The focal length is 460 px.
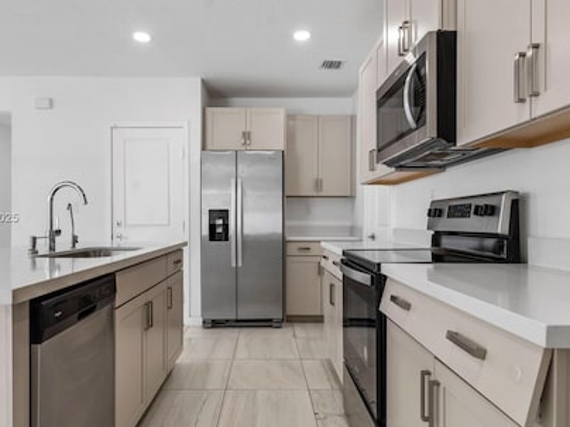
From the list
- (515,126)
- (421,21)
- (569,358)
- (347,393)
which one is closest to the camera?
(569,358)

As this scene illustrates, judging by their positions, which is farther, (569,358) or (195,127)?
(195,127)

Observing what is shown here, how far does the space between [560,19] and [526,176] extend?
744 millimetres

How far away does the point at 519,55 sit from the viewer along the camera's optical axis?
1228mm

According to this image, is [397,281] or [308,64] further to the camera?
[308,64]

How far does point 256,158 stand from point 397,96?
8.13 ft

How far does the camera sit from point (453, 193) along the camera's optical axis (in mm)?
2407

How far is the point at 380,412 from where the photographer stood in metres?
1.64

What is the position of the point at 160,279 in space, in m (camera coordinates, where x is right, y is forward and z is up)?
(-0.71, 2.59, -0.38)

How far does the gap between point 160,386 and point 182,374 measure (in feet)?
1.58

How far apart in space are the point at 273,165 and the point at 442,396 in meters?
3.51

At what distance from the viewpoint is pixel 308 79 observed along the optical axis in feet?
15.1

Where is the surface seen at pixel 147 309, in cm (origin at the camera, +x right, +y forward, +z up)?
(-69, 230, -48)

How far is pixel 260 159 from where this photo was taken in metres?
4.45

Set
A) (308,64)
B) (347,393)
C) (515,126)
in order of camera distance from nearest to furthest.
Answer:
(515,126)
(347,393)
(308,64)

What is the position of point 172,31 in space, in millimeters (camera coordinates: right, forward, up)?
(-842, 3458, 1367)

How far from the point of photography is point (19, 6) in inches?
120

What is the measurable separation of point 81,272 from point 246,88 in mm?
3799

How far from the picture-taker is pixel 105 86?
459cm

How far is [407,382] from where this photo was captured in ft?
4.53

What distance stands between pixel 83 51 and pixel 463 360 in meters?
3.93

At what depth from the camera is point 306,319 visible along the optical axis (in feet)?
15.5

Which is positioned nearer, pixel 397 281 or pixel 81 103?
pixel 397 281
